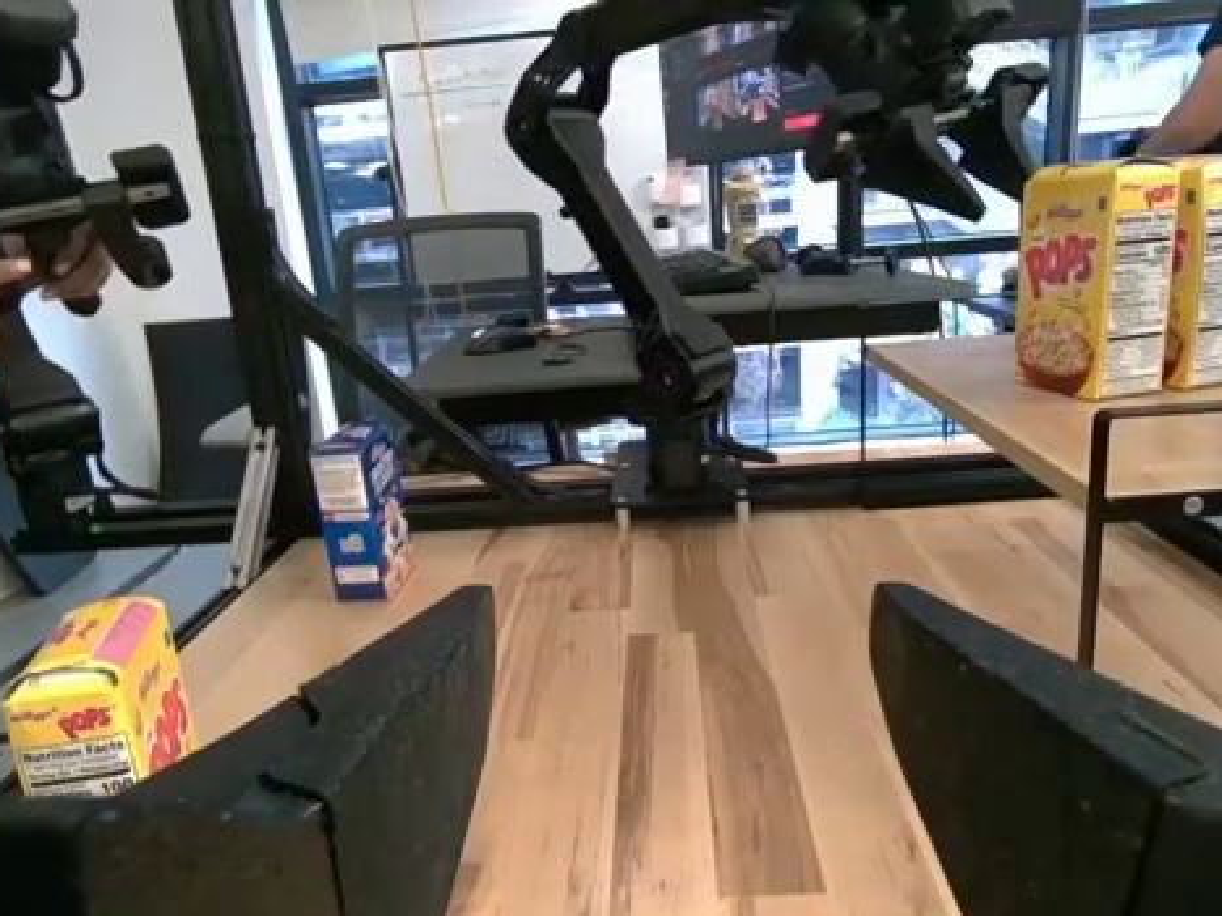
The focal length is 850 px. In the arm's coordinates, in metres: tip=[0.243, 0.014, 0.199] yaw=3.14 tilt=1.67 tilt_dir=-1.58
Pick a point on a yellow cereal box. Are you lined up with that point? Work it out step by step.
Yellow cereal box: at (100, 721)
Spot straight below the gripper: below the picture
Error right in the picture ≈ -0.205 m
Error up in the picture ≈ 0.174 m
Picture right, in the arm's axes = (cos(yaw), sin(yaw)) = (cos(3.14), sin(3.14)) = (-1.000, 0.002)
Picture up, in the arm's axes = (-sin(yaw), cos(yaw)) = (-0.002, -1.000)
Move = error right · picture right + error up · picture up = -0.205 · (-1.000, 0.002) + 0.174 · (-0.002, -1.000) = (0.205, -0.174) m
Goal = tip + move = (0.243, 0.014) + (0.205, -0.174) = (0.448, -0.160) m
Distance to move = √(0.205² + (-0.174)²) = 0.269 m
Lined up (within 0.02 m)? 0.269 ≥ 0.02, so no
